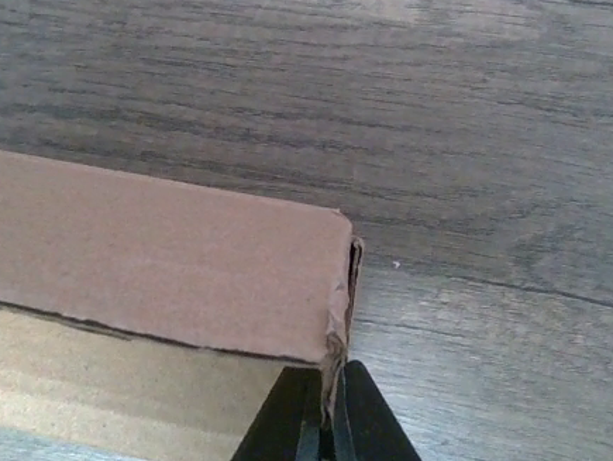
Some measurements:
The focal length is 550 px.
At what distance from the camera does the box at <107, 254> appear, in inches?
3.9

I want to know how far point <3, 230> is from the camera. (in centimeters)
10.5

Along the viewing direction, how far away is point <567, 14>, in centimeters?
19.0

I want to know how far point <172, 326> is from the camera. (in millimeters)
87

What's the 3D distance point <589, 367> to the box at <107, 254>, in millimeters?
169

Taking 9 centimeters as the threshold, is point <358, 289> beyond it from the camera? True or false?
True

